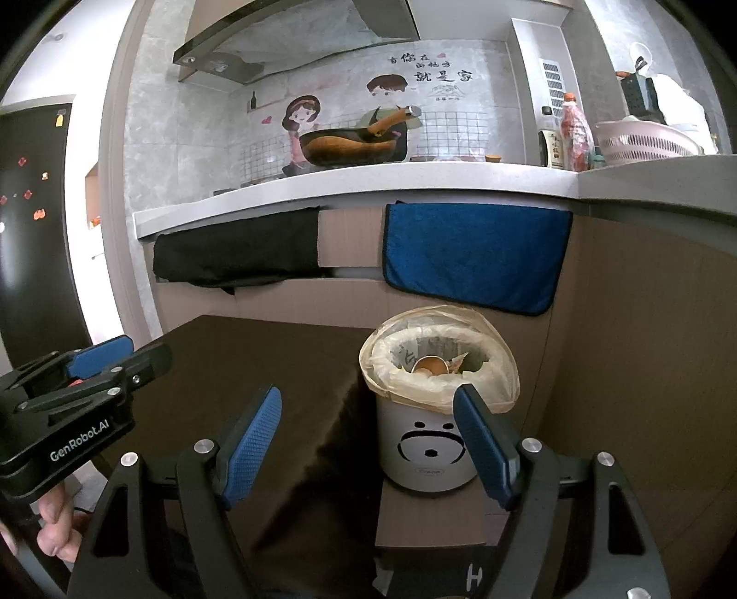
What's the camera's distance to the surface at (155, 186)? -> approx. 83.4 cm
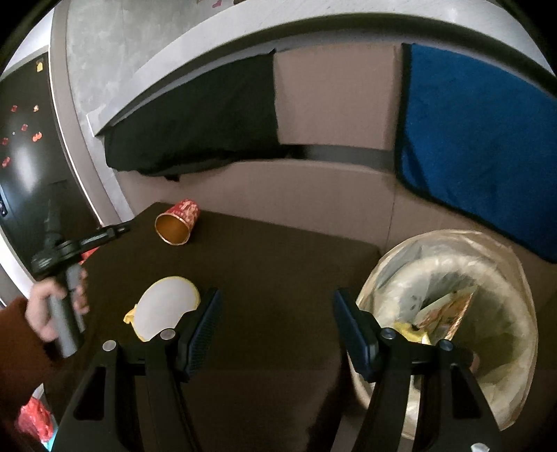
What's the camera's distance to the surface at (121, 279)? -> approx. 31.4 cm
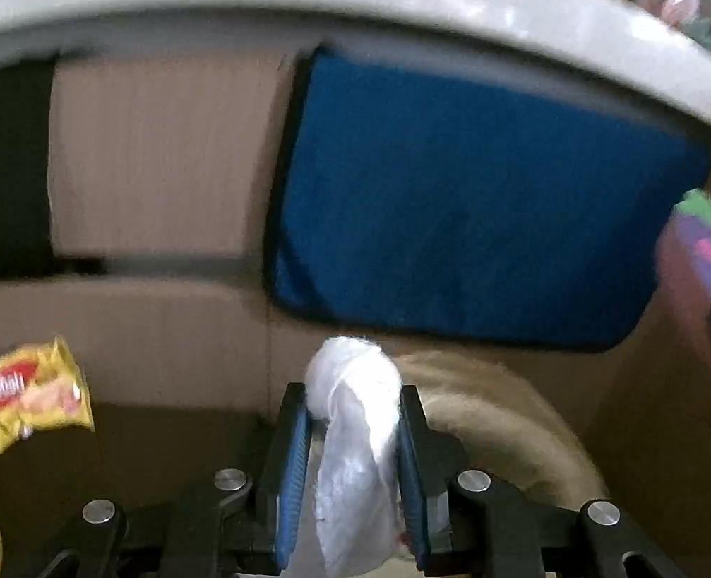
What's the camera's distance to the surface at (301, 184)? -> approx. 24.8 cm
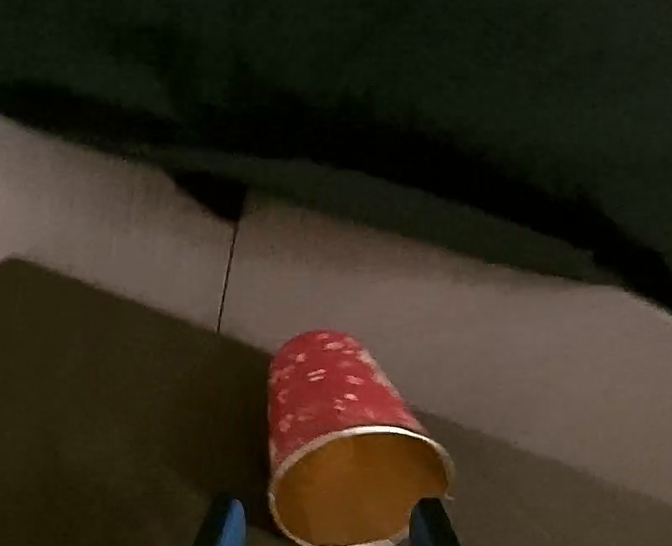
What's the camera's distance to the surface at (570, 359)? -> approx. 26.0 cm
